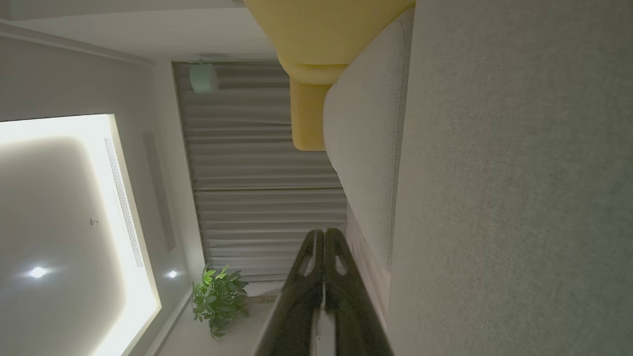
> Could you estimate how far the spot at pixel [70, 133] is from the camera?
237.6 centimeters
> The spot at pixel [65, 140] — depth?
232.7 centimeters
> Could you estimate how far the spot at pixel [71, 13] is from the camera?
165.2 centimeters
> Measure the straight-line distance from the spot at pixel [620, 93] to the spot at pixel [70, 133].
309.4 centimeters
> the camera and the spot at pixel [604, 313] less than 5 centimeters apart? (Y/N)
N
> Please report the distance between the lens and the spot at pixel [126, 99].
311.8 centimeters
